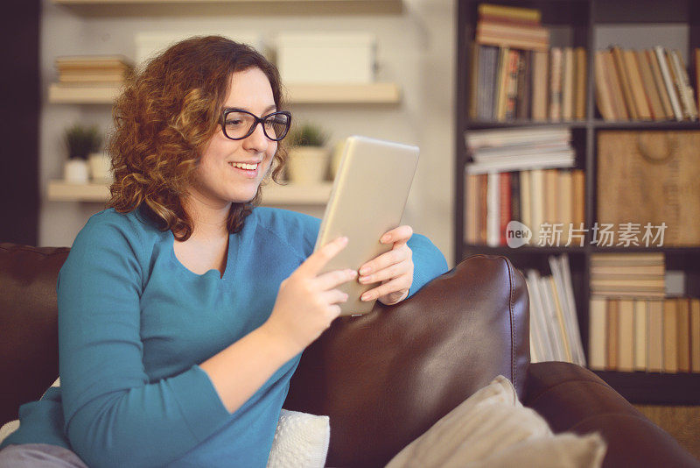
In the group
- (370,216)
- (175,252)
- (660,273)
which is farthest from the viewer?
(660,273)

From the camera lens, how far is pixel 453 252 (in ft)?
7.34

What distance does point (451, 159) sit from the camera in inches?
98.9

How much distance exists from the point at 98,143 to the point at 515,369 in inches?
82.8

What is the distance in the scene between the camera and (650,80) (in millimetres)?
2170

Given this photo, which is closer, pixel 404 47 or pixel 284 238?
pixel 284 238

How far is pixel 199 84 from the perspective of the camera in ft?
3.24

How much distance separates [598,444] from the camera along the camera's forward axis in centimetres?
56

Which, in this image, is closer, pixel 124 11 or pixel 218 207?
pixel 218 207

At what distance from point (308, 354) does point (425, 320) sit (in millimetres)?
245

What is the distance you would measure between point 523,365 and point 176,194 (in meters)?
0.75

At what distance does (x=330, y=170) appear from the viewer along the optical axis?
2482mm

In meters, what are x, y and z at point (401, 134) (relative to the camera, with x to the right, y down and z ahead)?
(0.23, -0.44, 2.52)

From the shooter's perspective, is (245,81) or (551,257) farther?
(551,257)

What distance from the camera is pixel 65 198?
7.85ft

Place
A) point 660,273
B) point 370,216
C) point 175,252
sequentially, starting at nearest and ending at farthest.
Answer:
1. point 370,216
2. point 175,252
3. point 660,273

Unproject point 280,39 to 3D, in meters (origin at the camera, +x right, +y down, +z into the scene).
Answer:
(-0.28, -0.79, 2.31)

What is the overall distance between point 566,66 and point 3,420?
2113 millimetres

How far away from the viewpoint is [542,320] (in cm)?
221

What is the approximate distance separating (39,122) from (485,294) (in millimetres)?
2307

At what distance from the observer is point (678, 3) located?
2201mm

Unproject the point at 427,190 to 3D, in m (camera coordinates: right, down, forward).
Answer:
(0.34, -0.19, 2.52)

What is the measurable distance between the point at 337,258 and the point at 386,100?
1595 millimetres
